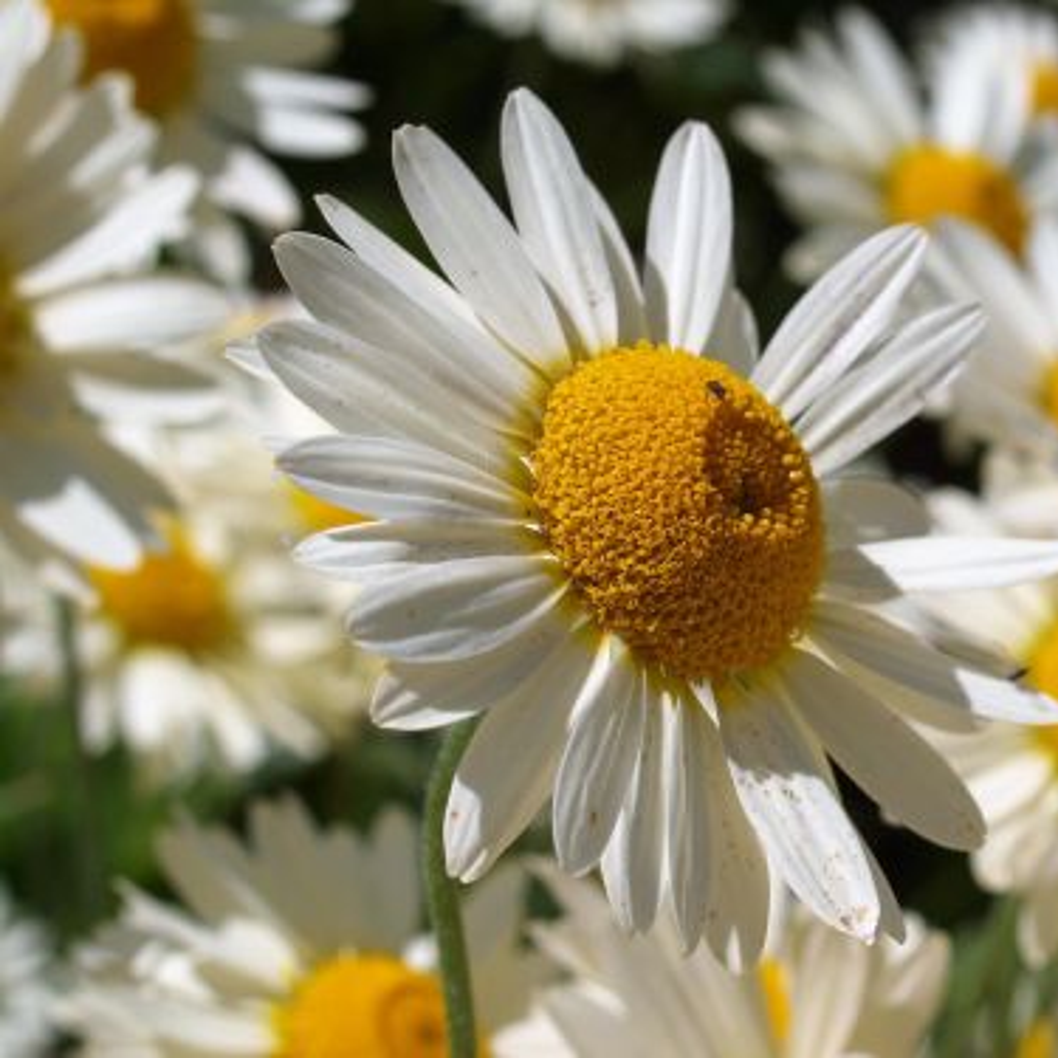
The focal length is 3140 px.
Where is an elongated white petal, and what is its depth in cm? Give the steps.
Location: (560, 218)
Edges: (514, 91), (605, 348)
Apparent span = √((605 − 514)² + (348 − 91)²) = 273 px
True span ≈ 1.2 cm
Distance = focal length × true span / apparent span = 3140 × 1.2 / 273 = 13.8 cm
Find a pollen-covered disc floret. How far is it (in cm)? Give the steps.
Location: (678, 509)
Edges: (593, 359), (765, 661)
Apparent span = √((765 − 593)² + (661 − 359)²) = 348 px
True span ≈ 1.5 cm
Distance = focal length × true span / apparent span = 3140 × 1.5 / 348 = 13.5 cm
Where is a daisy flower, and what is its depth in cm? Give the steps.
Location: (641, 531)
Edges: (396, 142), (895, 921)
Apparent span = √((895 − 396)² + (921 − 142)²) = 925 px
True span ≈ 4.0 cm
Distance = focal length × true span / apparent span = 3140 × 4.0 / 925 = 13.6 cm
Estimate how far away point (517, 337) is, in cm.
13.7
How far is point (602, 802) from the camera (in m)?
0.13
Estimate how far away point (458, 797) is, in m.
0.13
